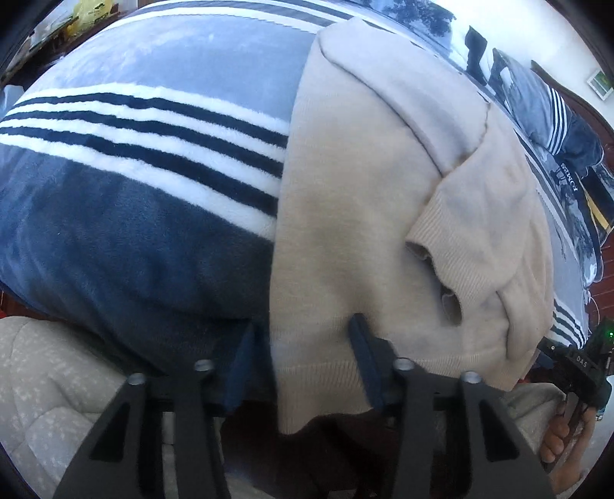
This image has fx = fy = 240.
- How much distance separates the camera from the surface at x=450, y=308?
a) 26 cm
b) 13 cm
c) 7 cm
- b
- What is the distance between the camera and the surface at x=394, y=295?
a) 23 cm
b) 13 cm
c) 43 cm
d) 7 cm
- b
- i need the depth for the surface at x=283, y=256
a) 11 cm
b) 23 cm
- a
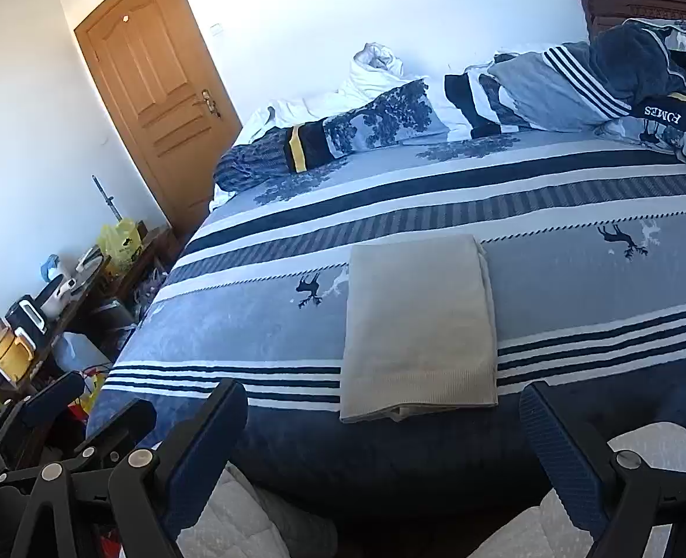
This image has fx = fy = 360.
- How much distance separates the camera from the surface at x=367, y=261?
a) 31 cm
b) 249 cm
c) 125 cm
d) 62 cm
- d
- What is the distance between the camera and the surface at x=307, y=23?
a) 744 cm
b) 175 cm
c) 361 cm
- b
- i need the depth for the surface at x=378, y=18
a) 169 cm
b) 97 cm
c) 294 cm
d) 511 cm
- a
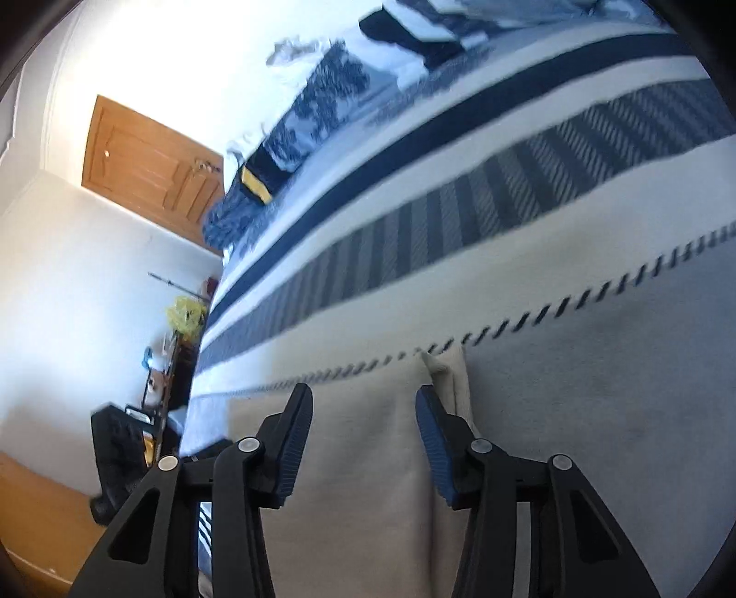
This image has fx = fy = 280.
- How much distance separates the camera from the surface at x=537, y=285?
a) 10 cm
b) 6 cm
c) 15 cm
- c
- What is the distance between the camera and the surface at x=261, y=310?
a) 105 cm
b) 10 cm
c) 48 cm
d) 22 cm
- c
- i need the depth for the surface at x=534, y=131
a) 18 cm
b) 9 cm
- a
